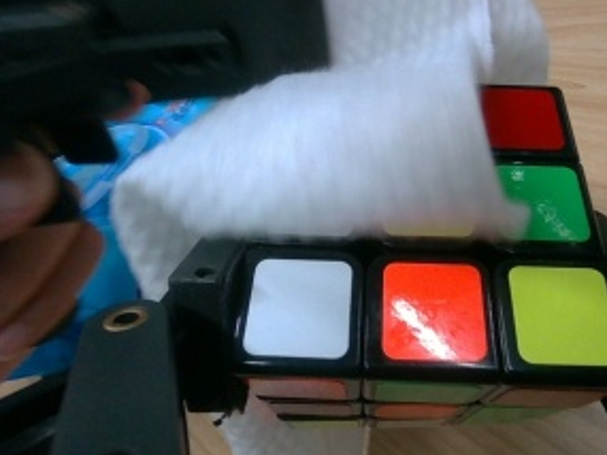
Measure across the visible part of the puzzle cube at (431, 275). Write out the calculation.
Real size ≈ 6.3 cm
Endpoints: (233, 330), (597, 230)
Apparent size = √((597 − 233)² + (330 − 230)²) = 377 px
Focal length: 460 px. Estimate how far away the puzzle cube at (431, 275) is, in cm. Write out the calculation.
Depth = focal length × real size ÷ apparent size = 460 × 6.3 ÷ 377 = 7.7 cm
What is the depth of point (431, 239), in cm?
8.0
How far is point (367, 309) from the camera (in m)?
0.072
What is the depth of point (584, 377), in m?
0.067
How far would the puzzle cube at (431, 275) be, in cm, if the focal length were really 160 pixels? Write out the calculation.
Depth = focal length × real size ÷ apparent size = 160 × 6.3 ÷ 377 = 2.7 cm
